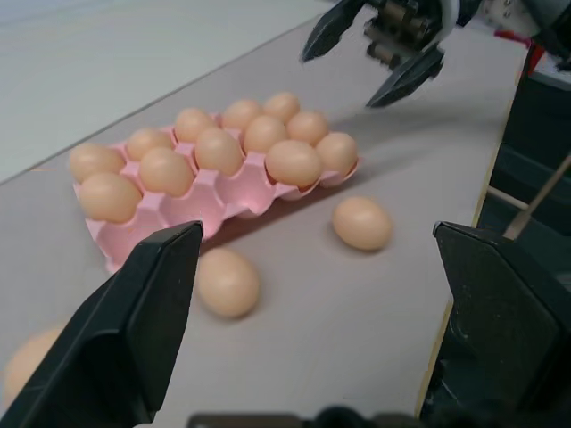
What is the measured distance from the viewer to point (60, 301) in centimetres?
23.0

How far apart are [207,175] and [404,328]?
0.182 metres

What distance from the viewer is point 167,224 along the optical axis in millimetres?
257

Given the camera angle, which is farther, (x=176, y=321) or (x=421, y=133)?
(x=421, y=133)

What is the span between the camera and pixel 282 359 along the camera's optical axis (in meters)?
0.212

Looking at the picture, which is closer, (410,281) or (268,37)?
(410,281)

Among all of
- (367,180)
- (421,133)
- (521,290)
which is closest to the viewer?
(521,290)

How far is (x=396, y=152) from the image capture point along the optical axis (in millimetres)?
373

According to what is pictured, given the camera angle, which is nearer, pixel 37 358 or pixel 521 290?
pixel 521 290

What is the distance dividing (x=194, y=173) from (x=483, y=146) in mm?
318

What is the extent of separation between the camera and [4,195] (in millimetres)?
296

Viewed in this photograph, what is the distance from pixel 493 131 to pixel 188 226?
441 millimetres

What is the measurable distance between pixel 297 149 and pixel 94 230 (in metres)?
0.161

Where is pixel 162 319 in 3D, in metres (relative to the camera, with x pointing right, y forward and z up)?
(-0.025, 0.072, -0.022)

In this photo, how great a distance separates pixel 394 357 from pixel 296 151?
16.4 centimetres

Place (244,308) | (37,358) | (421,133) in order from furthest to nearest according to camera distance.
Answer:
1. (421,133)
2. (244,308)
3. (37,358)

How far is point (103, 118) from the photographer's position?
0.389 meters

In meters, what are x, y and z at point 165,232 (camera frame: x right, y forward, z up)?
(-0.030, 0.087, -0.004)

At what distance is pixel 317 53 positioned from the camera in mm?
332

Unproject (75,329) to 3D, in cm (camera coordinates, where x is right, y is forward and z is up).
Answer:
(-3.7, 6.0, -2.0)

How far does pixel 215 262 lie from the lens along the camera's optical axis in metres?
0.222

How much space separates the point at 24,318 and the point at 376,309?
230mm

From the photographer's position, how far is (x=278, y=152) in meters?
0.283
